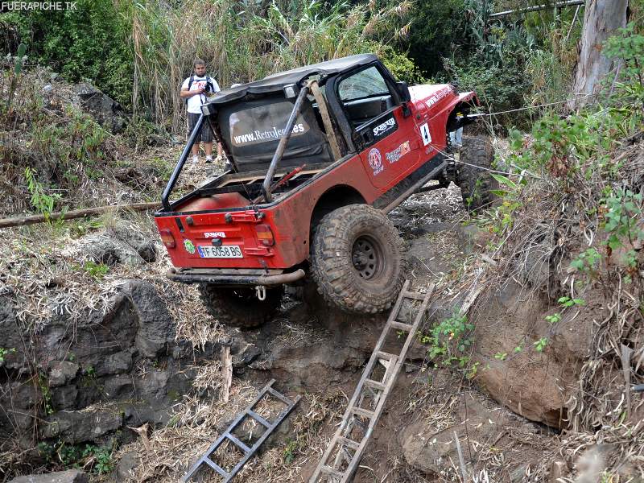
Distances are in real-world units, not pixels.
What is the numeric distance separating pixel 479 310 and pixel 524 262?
1.99 ft

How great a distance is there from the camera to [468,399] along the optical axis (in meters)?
4.94

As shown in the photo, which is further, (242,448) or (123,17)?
(123,17)

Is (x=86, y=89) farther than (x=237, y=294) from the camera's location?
Yes

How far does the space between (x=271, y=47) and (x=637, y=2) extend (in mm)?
6938

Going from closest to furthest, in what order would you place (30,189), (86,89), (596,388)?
(596,388)
(30,189)
(86,89)

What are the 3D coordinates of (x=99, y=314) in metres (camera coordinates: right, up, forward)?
(-2.21, -0.72, 6.22)

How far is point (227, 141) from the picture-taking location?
20.2 ft

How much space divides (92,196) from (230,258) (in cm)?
382

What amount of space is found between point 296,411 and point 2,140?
514cm

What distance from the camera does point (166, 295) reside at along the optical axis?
6664 millimetres

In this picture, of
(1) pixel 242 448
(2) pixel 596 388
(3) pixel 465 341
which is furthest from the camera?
(1) pixel 242 448

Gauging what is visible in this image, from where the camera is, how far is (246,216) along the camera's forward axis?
4816 mm

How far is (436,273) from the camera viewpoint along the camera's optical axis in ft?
19.0

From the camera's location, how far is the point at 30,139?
27.1 feet

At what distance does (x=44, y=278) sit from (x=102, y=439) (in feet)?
5.59

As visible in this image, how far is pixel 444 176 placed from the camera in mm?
6684

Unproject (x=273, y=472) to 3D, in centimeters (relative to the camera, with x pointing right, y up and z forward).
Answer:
(-46, -218, 591)

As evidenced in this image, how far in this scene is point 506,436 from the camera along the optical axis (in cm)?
455

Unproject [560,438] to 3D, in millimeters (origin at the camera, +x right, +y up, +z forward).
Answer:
(1560, -1287, 4102)

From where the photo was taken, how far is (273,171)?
4828mm

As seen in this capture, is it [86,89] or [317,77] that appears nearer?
[317,77]

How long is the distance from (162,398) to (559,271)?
4135mm
